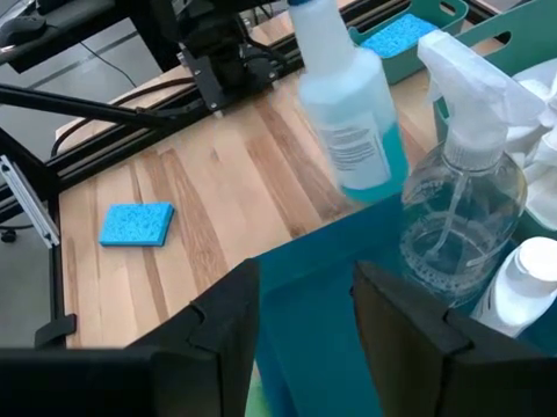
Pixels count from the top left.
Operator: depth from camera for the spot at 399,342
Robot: About 7.4cm.
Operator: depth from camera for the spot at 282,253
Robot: About 39.9cm.
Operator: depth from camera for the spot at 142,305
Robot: About 47.3cm.
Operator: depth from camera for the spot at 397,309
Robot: About 7.4cm.
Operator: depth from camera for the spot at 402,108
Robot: About 53.6cm.
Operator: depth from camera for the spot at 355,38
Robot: About 57.5cm.
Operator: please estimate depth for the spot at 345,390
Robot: About 36.3cm.
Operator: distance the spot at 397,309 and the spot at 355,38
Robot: About 58.0cm.
